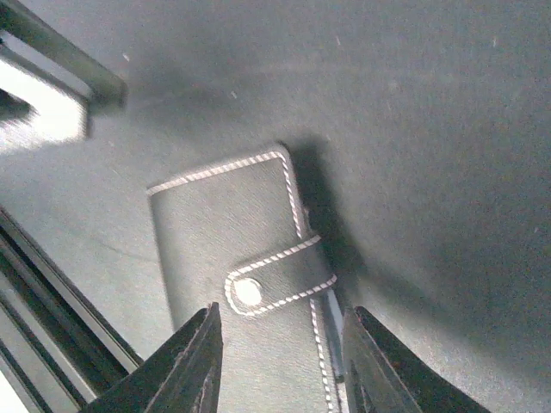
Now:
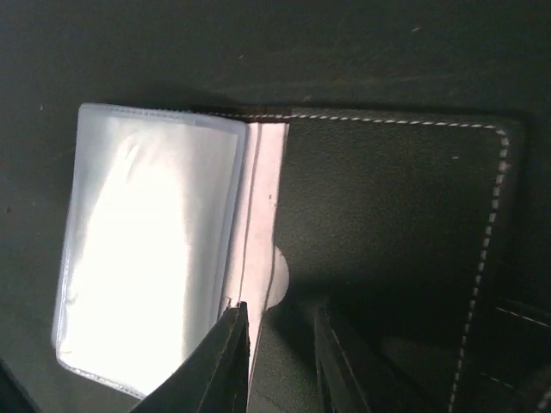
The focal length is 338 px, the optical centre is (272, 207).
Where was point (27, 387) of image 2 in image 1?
[95, 303]
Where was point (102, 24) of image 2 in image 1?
out of view
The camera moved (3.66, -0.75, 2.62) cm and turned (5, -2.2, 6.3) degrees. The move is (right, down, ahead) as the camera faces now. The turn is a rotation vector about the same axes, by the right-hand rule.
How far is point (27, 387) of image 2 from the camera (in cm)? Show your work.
Match in image 1: (95, 303)
Lens distortion: small
With the camera's turn undone = (95, 303) rotated by (-5, 2.2, -6.3) degrees = (119, 352)
Parallax in x = 119 − 27 = 92 px
Pixels from centre = 119 − 272 = -153 px
Depth = (focal length × move right − pixels from centre × move ahead) / parallax = (338 × 3.66 − (-153) × 2.62) / 92 = (1237.08 − (-400.86)) / 92 = 1637.94 / 92 = 17.8 cm
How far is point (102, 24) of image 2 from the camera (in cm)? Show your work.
Match in image 1: out of view, so can't triangulate
Depth ≈ 15.1 cm
